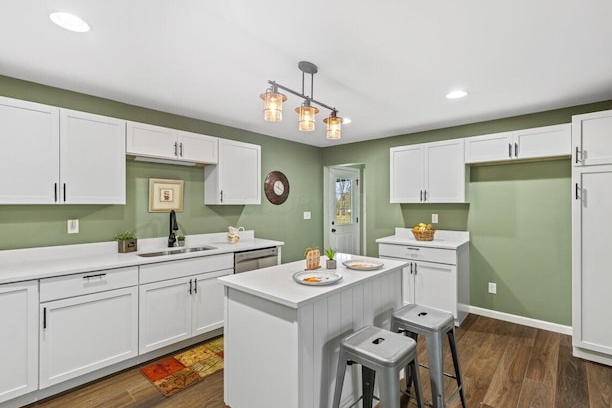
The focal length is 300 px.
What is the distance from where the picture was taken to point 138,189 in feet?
10.5

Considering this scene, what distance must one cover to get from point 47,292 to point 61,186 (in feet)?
2.81

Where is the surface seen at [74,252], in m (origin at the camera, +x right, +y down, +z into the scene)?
(-2.10, 0.44, 2.75)

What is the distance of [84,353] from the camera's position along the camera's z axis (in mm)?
2330

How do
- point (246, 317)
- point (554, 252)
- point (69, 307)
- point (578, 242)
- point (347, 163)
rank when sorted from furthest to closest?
point (347, 163) > point (554, 252) > point (578, 242) > point (69, 307) > point (246, 317)

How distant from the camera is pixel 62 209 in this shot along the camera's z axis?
272 centimetres

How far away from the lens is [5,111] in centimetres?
224

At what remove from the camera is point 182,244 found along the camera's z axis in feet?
11.3

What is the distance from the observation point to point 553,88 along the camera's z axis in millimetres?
2743

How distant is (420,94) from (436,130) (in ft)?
4.86

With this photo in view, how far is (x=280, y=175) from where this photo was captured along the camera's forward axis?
4.73 metres

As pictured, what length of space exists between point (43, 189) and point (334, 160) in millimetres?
3961

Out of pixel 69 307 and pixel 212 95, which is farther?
pixel 212 95

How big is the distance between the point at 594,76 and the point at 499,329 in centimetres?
264

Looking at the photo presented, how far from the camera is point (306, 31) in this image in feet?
6.06

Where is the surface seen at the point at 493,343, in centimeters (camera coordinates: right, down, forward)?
(190, 142, 311)

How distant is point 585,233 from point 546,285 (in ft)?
3.12

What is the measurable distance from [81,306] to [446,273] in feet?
11.7

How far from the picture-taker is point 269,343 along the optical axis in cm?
173

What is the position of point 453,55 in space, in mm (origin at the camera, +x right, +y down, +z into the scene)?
(1041, -1049, 2158)

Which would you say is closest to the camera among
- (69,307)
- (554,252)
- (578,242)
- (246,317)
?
(246,317)

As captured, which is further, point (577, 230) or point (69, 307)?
point (577, 230)

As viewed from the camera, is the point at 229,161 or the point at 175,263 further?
the point at 229,161
